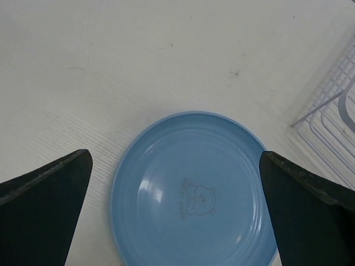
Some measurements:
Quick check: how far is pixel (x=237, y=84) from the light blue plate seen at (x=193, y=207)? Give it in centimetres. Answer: 17.0 cm.
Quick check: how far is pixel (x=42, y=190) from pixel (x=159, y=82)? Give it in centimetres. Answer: 25.5 cm.
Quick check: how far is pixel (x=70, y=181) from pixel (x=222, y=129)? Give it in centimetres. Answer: 23.5 cm.
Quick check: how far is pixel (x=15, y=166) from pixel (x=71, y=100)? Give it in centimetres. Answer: 8.3 cm.
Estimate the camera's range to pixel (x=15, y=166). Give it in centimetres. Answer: 27.7 cm.
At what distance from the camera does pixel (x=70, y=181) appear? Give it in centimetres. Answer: 12.7 cm.
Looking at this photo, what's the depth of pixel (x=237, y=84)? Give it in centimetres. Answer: 37.7 cm.
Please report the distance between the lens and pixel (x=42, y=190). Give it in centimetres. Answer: 10.3 cm.
